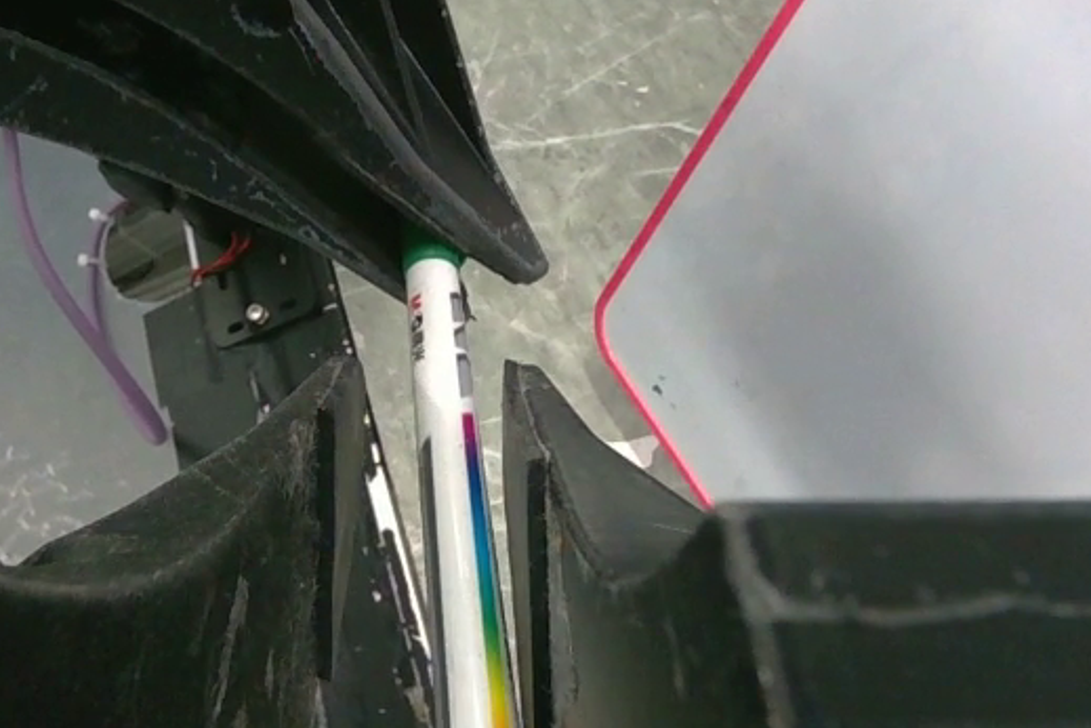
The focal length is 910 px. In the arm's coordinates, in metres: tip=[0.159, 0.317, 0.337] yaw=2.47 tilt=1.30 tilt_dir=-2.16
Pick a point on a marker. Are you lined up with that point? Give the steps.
Marker: pixel (457, 569)
Where the gripper would land, going straight down: (440, 379)
Offset right in the picture ≈ 0.004 m
Offset up in the picture ≈ -0.030 m
Picture right, in the arm's axes = (cos(yaw), sin(yaw)) = (cos(2.47), sin(2.47)) = (-0.783, 0.622)
Picture up, in the arm's axes = (-sin(yaw), cos(yaw)) = (-0.622, -0.783)
Move = offset right × picture right + offset up × picture up = 0.004 × (-0.783, 0.622) + (-0.030) × (-0.622, -0.783) = (0.016, 0.026) m
New position = tip + move = (0.159, 0.317) + (0.016, 0.026) = (0.175, 0.343) m
Distance to move = √(0.016² + 0.026²) = 0.031 m
Lined up (within 0.02 m)? 0.031 ≥ 0.02, so no
